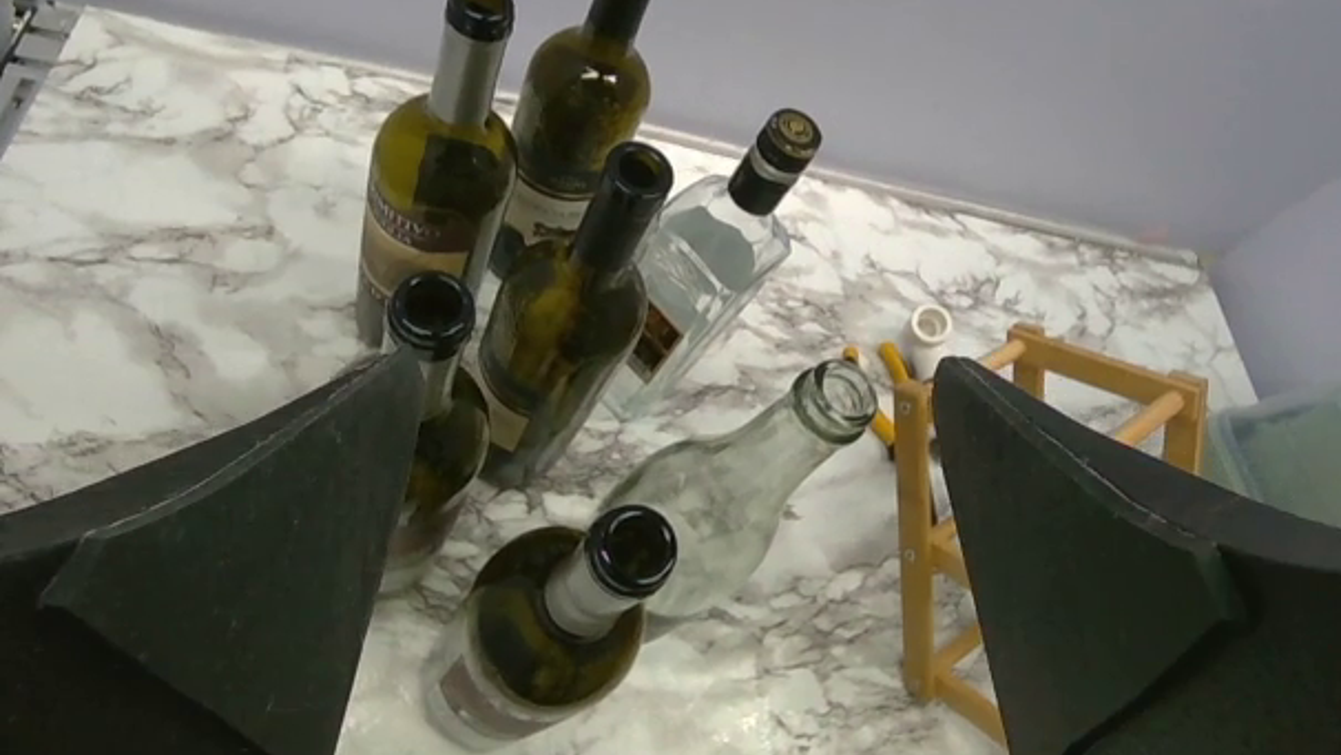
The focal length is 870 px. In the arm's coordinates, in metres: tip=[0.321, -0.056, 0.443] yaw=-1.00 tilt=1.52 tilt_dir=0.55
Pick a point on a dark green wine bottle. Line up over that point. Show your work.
Dark green wine bottle: at (543, 636)
Spot straight below the gripper: (408, 735)
Offset right in the image: about 0.026 m
Offset up in the image: about 0.008 m
Image right, in the arm's axes = (cos(yaw), sin(yaw)) = (cos(-1.00), sin(-1.00)) = (0.540, -0.841)
Image up, in the arm's axes = (-sin(yaw), cos(yaw)) = (0.841, 0.540)
Move = offset right * image right + offset up * image up = 0.026 * (0.540, -0.841) + 0.008 * (0.841, 0.540) = (0.021, -0.018) m
New position = tip + move = (0.321, -0.056) + (0.021, -0.018) = (0.342, -0.074) m
Length of the move = sqrt(0.021^2 + (-0.018)^2) = 0.028 m
Lined up before moving (within 0.02 m)? 0.028 >= 0.02, so no
